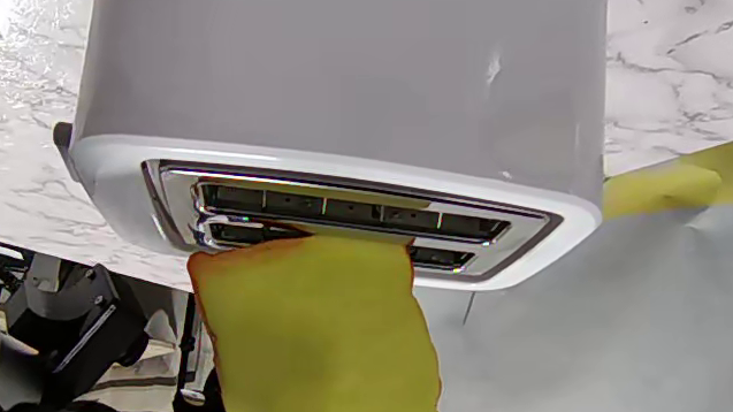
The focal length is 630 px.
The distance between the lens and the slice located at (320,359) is 11 inches.
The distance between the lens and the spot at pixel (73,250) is 35 inches.
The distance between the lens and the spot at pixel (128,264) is 36 inches.
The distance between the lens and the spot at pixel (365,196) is 10 inches.
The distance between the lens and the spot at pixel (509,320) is 34 inches.
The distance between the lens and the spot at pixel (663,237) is 32 inches.
